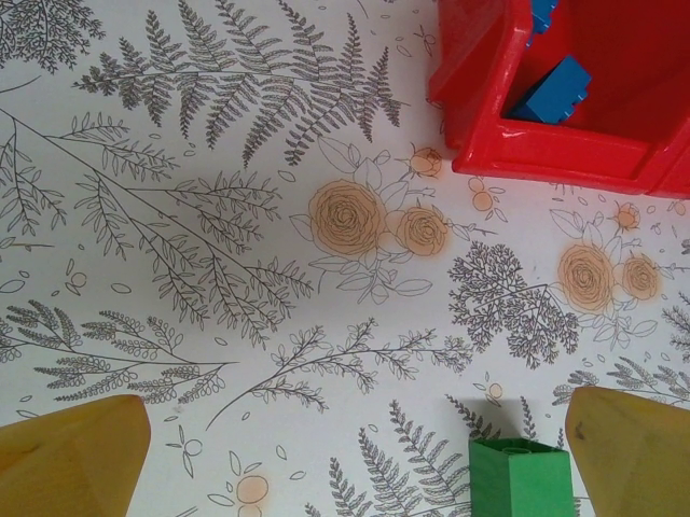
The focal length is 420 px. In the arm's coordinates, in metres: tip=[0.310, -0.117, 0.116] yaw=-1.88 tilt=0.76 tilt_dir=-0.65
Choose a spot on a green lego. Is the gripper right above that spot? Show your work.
Green lego: pixel (521, 478)
Where the gripper would land: (288, 390)
Offset right in the picture ≈ 0.095 m
Offset up in the picture ≈ -0.038 m
Picture right, in the arm's axes = (cos(yaw), sin(yaw)) = (cos(-1.88), sin(-1.88)) = (-0.304, -0.953)
Picture up, in the arm's axes = (-sin(yaw), cos(yaw)) = (0.953, -0.304)
Move = offset right * picture right + offset up * picture up = 0.095 * (-0.304, -0.953) + (-0.038) * (0.953, -0.304) = (-0.065, -0.079) m
Target = tip + move = (0.310, -0.117) + (-0.065, -0.079) = (0.245, -0.196) m
Length of the move = sqrt((-0.065)^2 + (-0.079)^2) = 0.102 m
Lined up (within 0.02 m)? 0.102 >= 0.02, so no
